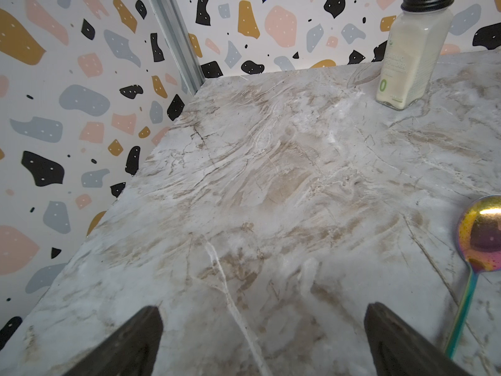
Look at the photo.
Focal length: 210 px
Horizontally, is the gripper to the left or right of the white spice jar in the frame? left
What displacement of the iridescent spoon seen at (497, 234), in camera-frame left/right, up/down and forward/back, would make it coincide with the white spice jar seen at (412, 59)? left: 0.6 centimetres, up: 15.8 centimetres and forward: 7.4 centimetres
